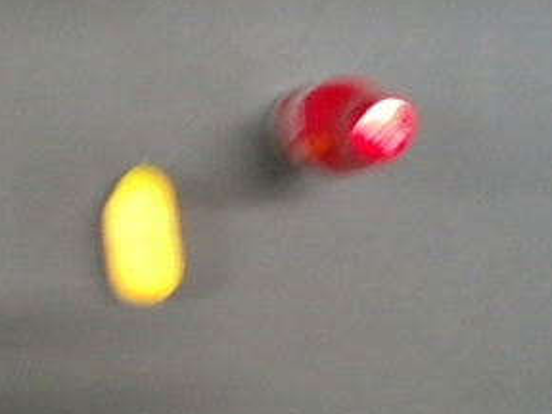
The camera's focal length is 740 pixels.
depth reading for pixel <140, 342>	493 mm
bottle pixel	<347, 125>
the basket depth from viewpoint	not found
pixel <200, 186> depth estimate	488 mm
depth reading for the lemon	443 mm
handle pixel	not in the image
